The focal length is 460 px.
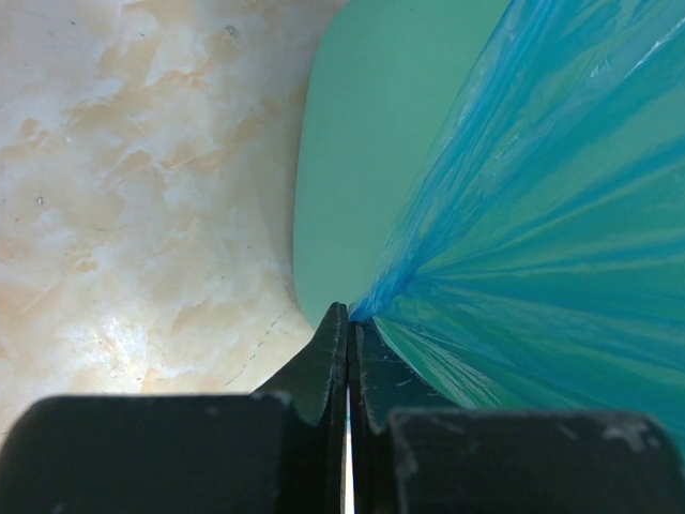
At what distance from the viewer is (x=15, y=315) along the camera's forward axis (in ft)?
0.573

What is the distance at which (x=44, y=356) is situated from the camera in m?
0.183

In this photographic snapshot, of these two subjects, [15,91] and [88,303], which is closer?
[15,91]

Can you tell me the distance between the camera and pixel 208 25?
0.627 ft

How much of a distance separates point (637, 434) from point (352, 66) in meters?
0.219

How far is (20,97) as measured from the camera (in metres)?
0.163

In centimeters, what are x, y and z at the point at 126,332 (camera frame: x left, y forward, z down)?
(9.2, 19.7, 3.2)

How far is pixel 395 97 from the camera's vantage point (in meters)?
0.215

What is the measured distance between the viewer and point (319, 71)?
0.741 ft

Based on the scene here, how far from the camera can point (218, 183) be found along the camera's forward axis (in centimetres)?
20.6

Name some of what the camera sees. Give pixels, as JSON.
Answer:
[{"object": "film", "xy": [615, 214]}]

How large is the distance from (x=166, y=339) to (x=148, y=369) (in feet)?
0.050

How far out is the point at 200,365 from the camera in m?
0.218

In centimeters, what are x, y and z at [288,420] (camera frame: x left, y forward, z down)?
(0.4, 3.7, 1.3)

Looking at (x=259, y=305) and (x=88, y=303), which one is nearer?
(x=88, y=303)

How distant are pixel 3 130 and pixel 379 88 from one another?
0.500ft

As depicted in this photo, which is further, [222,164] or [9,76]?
[222,164]

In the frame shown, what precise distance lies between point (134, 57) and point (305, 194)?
9.5 centimetres
